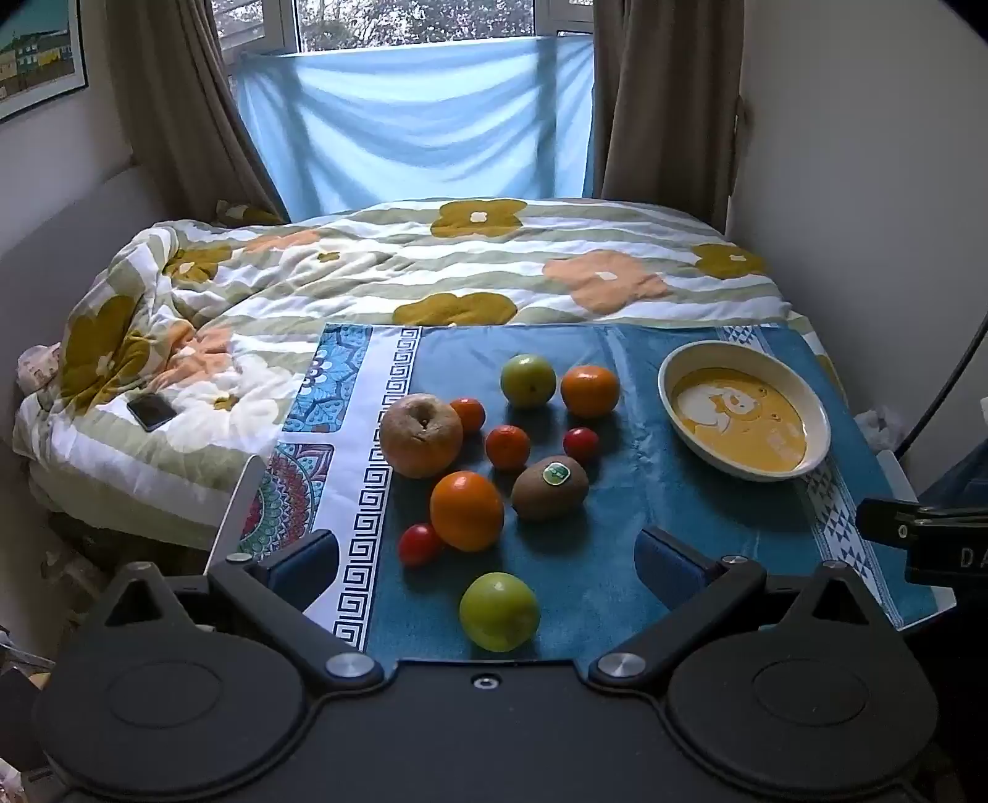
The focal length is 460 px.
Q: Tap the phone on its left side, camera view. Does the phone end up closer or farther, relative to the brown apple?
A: closer
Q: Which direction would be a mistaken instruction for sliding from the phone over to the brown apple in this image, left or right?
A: left
